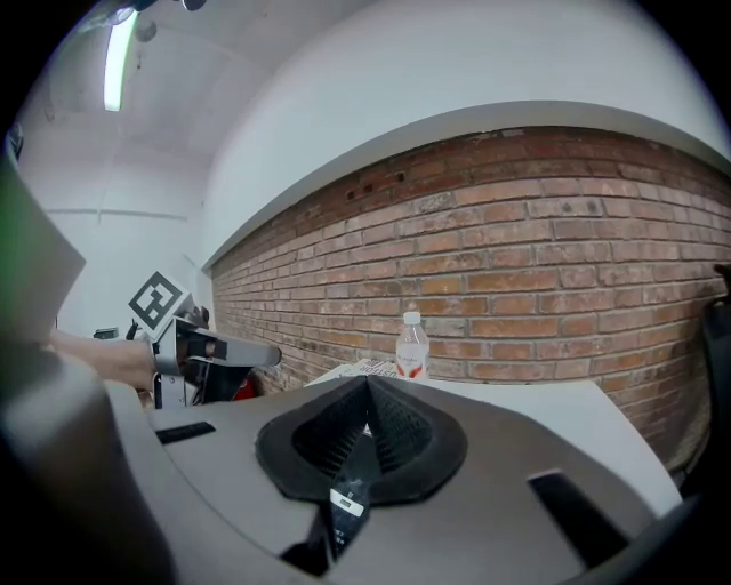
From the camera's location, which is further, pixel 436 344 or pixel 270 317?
pixel 270 317

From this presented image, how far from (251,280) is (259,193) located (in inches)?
23.61

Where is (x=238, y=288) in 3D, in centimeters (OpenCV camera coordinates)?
(-104.7, -1.1, 122.2)

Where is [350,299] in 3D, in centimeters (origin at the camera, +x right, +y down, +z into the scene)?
(-5.8, 3.6, 61.0)

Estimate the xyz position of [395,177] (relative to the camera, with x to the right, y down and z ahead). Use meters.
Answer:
(0.095, -0.365, 0.500)

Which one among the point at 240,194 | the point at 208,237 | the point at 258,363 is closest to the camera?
the point at 258,363

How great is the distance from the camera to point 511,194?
1.094ft

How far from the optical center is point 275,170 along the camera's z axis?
624 millimetres

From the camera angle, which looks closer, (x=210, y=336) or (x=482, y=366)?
(x=210, y=336)

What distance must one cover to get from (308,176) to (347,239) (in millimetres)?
264

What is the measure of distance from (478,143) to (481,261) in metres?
0.35

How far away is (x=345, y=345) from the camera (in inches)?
24.81

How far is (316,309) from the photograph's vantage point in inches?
27.77

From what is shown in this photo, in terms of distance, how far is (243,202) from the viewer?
0.82 m

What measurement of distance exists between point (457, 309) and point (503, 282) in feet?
0.44

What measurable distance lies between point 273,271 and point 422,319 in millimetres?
811

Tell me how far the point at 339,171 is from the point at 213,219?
5.419ft

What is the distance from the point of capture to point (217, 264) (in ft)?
5.27

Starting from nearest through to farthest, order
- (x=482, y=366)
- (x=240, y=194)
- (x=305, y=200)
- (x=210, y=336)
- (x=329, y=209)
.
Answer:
1. (x=210, y=336)
2. (x=482, y=366)
3. (x=329, y=209)
4. (x=305, y=200)
5. (x=240, y=194)

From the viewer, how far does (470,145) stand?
0.37 meters

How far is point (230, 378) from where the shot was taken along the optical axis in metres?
0.16

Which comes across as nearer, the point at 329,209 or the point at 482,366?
the point at 482,366

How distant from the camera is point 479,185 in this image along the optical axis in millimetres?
375
